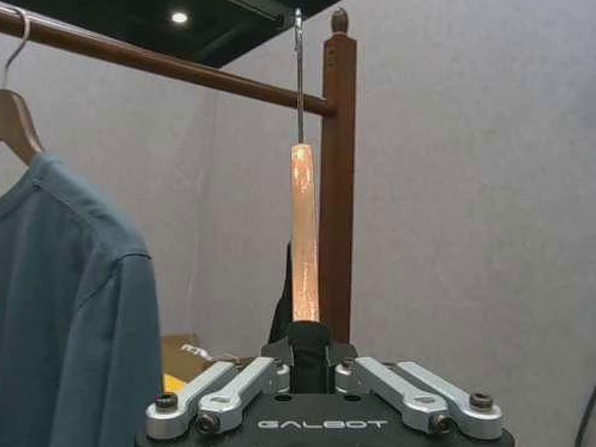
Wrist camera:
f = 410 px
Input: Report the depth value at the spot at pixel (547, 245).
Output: 33.6 in
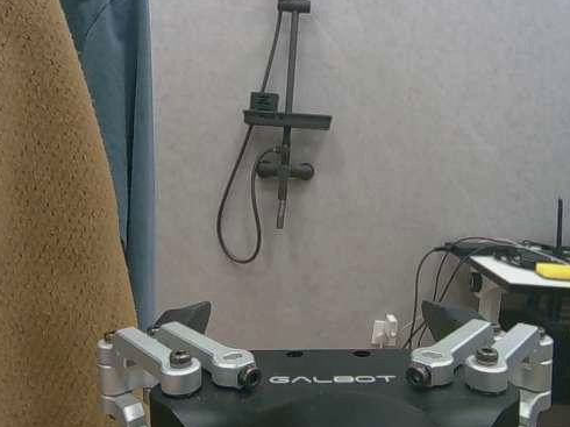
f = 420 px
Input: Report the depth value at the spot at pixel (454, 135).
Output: 54.0 in
